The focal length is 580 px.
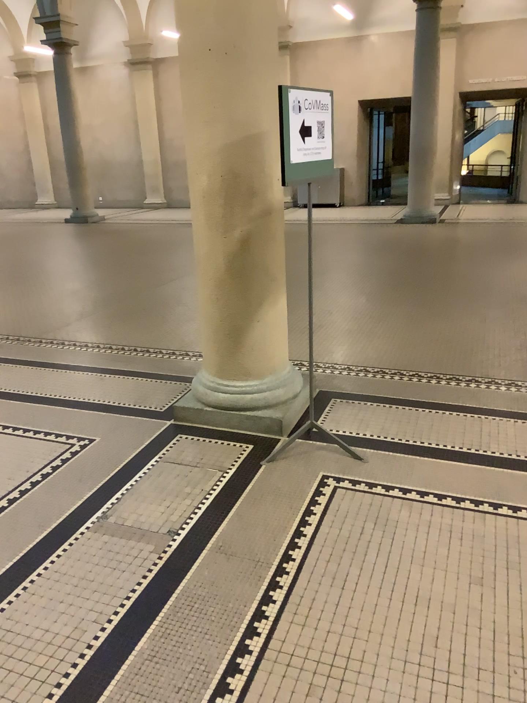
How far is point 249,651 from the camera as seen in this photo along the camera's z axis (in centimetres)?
193

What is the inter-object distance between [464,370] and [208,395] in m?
1.89

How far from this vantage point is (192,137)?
3119mm

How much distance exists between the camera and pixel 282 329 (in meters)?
3.57

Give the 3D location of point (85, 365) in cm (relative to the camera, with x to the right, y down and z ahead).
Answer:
(-139, 17, 457)

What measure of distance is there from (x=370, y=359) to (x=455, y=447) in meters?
1.39

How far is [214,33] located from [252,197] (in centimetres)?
82

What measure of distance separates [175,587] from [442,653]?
3.19ft

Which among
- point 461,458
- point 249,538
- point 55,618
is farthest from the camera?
point 461,458

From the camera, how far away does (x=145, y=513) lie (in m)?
2.68

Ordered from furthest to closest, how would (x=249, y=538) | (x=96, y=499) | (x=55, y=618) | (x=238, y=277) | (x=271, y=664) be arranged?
(x=238, y=277) → (x=96, y=499) → (x=249, y=538) → (x=55, y=618) → (x=271, y=664)

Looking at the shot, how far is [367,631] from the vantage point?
6.50 ft

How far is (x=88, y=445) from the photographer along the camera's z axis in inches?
132

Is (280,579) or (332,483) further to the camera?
(332,483)

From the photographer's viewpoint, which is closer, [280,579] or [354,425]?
[280,579]

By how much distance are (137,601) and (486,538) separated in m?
1.42

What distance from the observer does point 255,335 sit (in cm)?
340

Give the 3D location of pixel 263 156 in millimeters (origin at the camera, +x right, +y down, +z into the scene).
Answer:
(6, -1014, 3158)

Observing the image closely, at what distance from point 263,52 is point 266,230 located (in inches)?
35.9

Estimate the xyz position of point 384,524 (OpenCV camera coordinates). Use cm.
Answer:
(53, 79, 253)

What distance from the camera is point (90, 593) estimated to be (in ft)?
7.22

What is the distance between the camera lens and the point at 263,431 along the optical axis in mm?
3357
